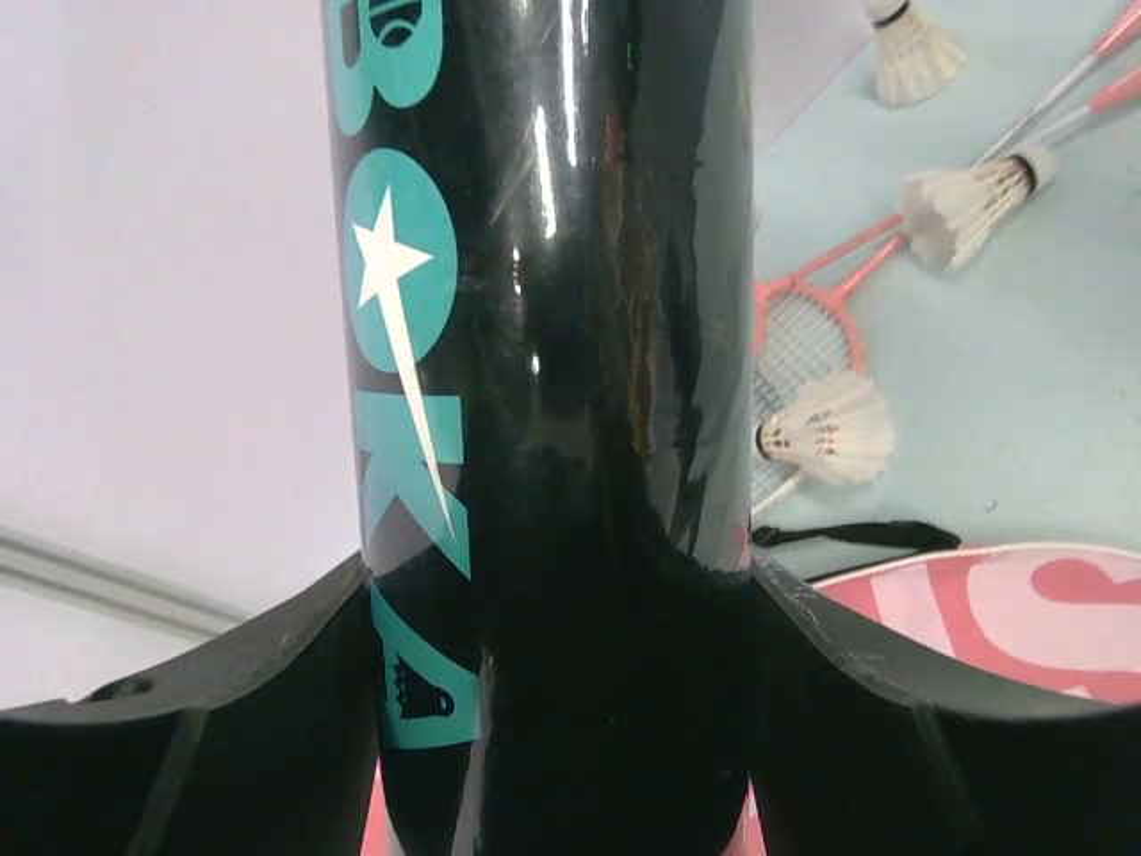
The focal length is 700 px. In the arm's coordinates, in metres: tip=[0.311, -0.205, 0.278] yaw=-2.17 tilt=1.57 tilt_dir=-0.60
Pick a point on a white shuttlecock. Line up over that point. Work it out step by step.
White shuttlecock: pixel (833, 432)
Where the gripper would land: (970, 761)
Gap right in the picture ≈ -0.005 m
Gap up in the picture ≈ 0.172 m
Picture right, in the arm's axes = (cos(yaw), sin(yaw)) = (cos(-2.17), sin(-2.17)) = (-0.564, -0.826)
Picture up, in the arm's axes = (-sin(yaw), cos(yaw)) = (0.826, -0.564)
Move = gap right × picture right + gap up × picture up = -0.005 × (-0.564, -0.826) + 0.172 × (0.826, -0.564) = (0.145, -0.093) m
Target = tip + move = (0.311, -0.205) + (0.145, -0.093) = (0.456, -0.298) m
Length of the move = √(0.145² + (-0.093)²) = 0.172 m
Lined up before the move (within 0.02 m)? 0.172 ≥ 0.02, so no
